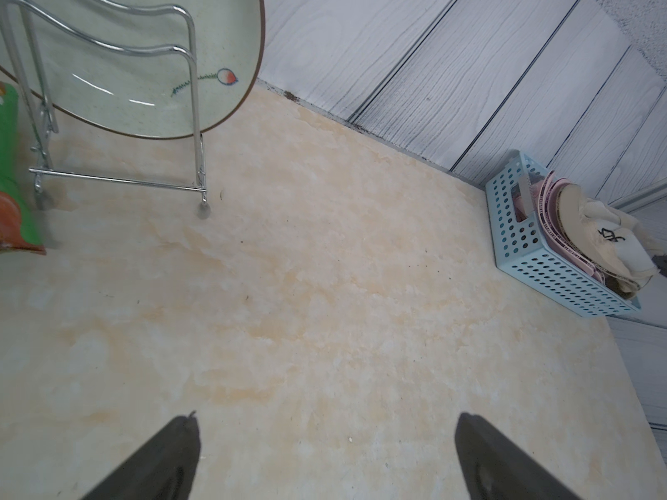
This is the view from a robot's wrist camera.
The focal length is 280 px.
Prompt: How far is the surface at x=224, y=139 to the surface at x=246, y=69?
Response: 11.0 cm

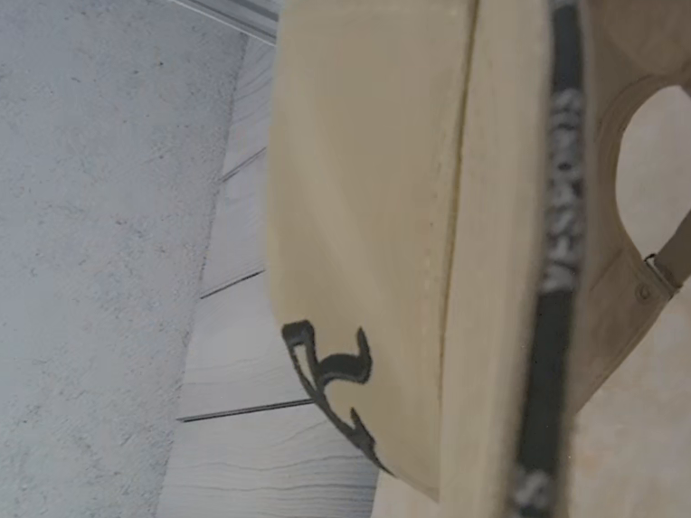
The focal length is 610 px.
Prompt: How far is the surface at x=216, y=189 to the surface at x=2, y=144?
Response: 19.4 cm

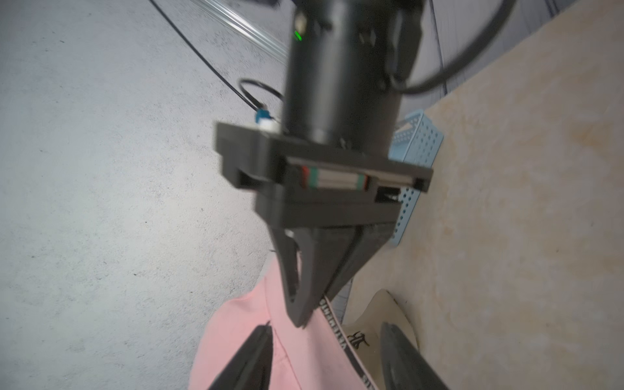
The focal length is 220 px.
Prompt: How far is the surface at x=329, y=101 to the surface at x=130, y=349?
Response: 62.2 cm

